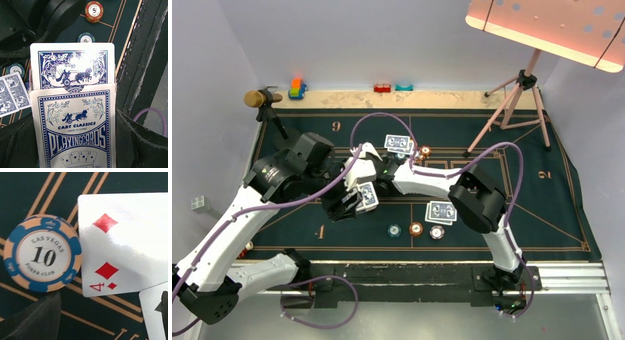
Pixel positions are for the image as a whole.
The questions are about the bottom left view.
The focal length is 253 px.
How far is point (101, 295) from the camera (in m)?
0.163
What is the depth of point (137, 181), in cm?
15.0
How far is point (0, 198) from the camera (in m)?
0.135
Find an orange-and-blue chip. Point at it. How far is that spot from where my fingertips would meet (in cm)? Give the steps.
Where the fingertips would meet: pixel (109, 311), depth ~ 14.8 cm
Orange-and-blue chip: pixel (43, 253), depth ~ 13.1 cm
Ahead = object depth - fingertip depth = 13.1 - 14.8 = -1.7 cm
Right of the fingertips ~ -3.4 cm
Down from the fingertips ~ -3.3 cm
Total distance = sqrt(ahead**2 + right**2 + down**2) = sqrt((-1.7)**2 + (-3.4)**2 + (-3.3)**2) = 5.0 cm
